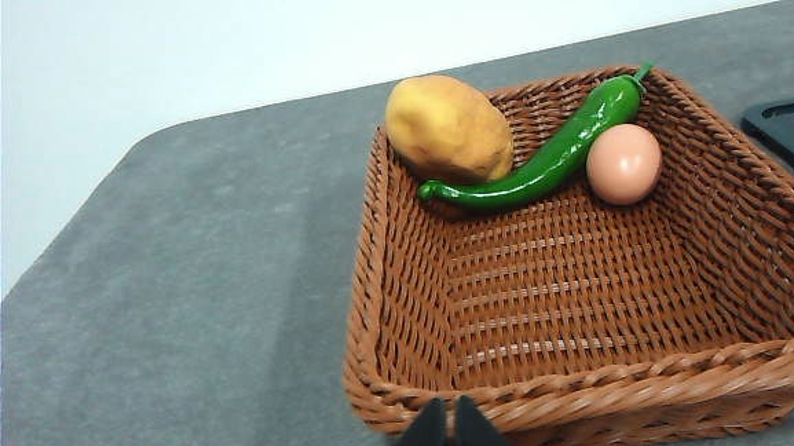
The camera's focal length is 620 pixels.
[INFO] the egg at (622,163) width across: 4.1 cm.
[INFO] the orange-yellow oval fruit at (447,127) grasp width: 7.8 cm.
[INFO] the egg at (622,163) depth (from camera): 35.6 cm.
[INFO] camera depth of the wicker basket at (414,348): 27.0 cm.
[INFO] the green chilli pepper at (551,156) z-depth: 39.0 cm.
